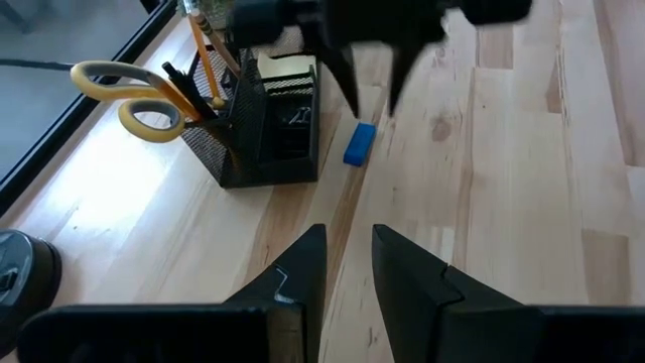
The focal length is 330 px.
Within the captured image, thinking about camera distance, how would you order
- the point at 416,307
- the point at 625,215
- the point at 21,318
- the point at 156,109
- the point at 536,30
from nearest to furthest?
the point at 416,307 < the point at 156,109 < the point at 625,215 < the point at 21,318 < the point at 536,30

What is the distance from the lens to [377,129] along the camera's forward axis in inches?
13.96

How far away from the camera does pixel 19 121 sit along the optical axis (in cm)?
211.1

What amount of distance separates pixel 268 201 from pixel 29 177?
1.057ft

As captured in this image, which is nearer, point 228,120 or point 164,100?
point 164,100

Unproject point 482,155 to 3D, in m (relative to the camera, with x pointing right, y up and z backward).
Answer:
(0.152, 0.028, -0.315)

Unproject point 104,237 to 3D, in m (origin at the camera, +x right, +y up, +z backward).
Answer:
(-0.232, -0.056, -0.340)

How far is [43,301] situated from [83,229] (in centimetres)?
7.8

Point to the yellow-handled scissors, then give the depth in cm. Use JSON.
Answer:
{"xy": [136, 100], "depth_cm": 22.0}

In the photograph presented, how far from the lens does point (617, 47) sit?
0.359 m

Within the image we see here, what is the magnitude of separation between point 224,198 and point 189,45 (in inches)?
12.12

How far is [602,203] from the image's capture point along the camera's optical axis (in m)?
0.270

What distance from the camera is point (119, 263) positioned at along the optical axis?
319mm

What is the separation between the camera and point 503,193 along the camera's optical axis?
0.290 metres

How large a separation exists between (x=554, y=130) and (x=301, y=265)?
0.342m

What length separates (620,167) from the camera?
0.284m

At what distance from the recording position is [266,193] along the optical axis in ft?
1.097

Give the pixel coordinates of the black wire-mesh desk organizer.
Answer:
[264,136]

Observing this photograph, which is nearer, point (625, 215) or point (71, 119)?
point (625, 215)
